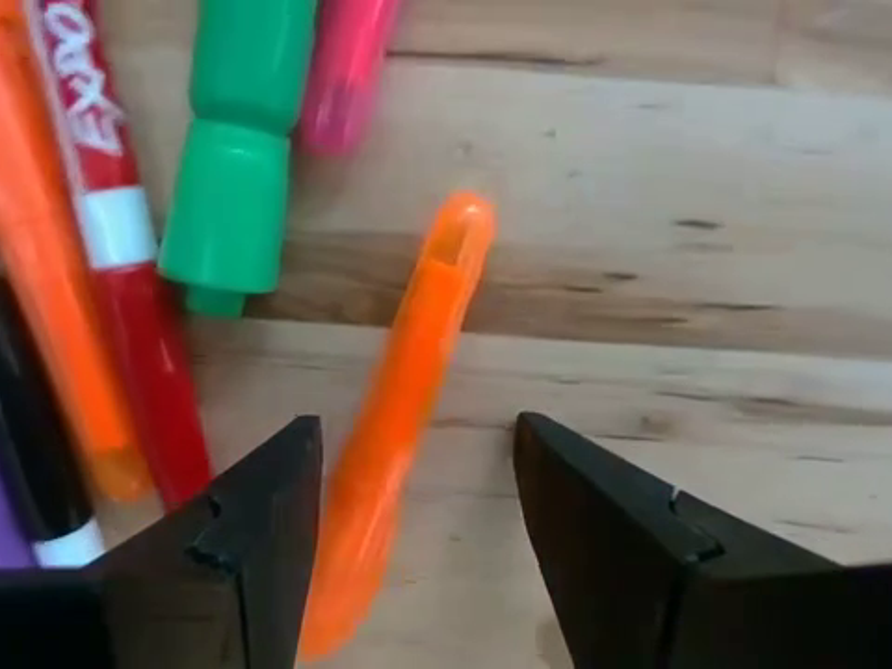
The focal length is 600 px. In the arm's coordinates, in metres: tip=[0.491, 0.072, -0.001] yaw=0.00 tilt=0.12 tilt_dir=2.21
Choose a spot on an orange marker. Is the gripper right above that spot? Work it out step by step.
Orange marker: at (359, 526)
Where the gripper would land: (425, 436)
Gap right in the image ≈ -0.011 m
Gap up in the image ≈ -0.014 m
Image right, in the arm's axes = (cos(yaw), sin(yaw)) = (cos(0.00), sin(0.00)) = (1.000, 0.000)
Image up, in the arm's axes = (-sin(yaw), cos(yaw)) = (0.000, 1.000)
Move = gap right * image right + gap up * image up = -0.011 * (1.000, 0.000) + (-0.014) * (0.000, 1.000) = (-0.011, -0.014) m
Goal = tip + move = (0.491, 0.072) + (-0.011, -0.014) = (0.480, 0.058) m
Distance to move = sqrt((-0.011)^2 + (-0.014)^2) = 0.018 m
Lined up (within 0.02 m)? 0.018 < 0.02, so yes
